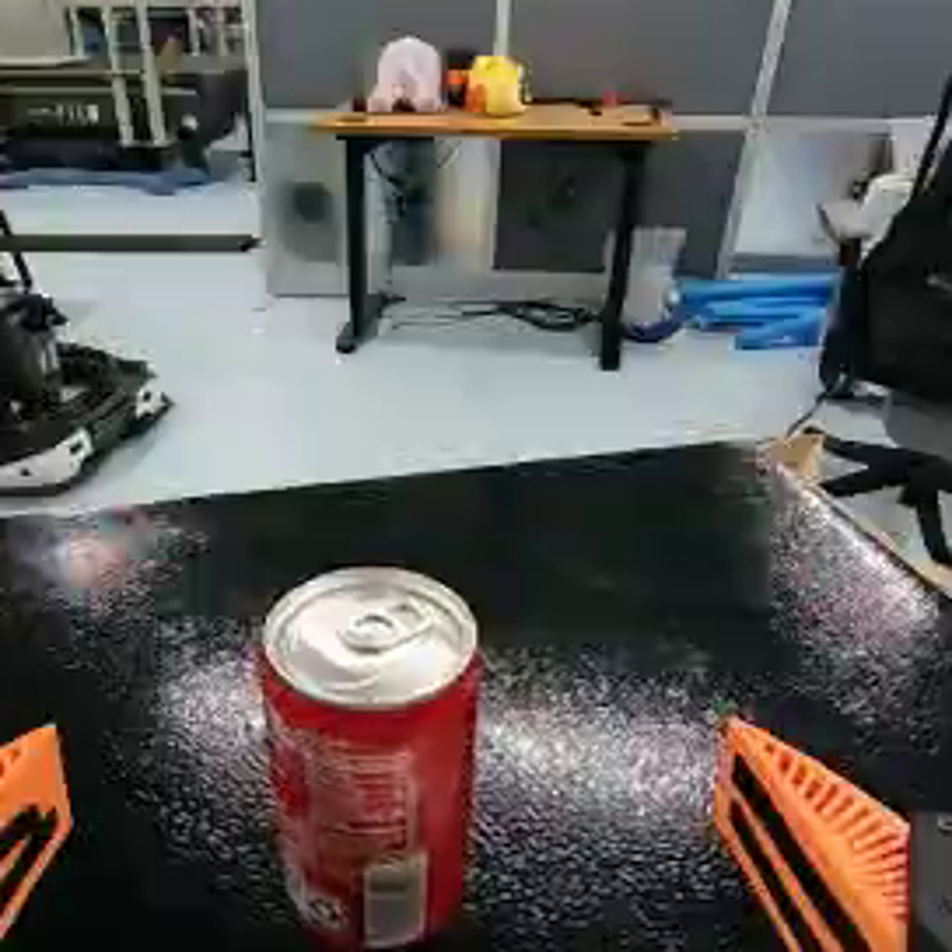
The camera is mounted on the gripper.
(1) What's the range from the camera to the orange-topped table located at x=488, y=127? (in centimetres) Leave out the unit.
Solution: 231.4
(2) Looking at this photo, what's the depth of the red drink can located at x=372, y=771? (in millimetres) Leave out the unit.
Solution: 201
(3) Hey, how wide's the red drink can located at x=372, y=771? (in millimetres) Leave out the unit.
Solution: 53
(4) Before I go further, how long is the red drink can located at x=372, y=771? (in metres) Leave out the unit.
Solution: 0.109
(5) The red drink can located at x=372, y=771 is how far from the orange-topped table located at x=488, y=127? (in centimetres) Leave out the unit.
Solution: 247.9
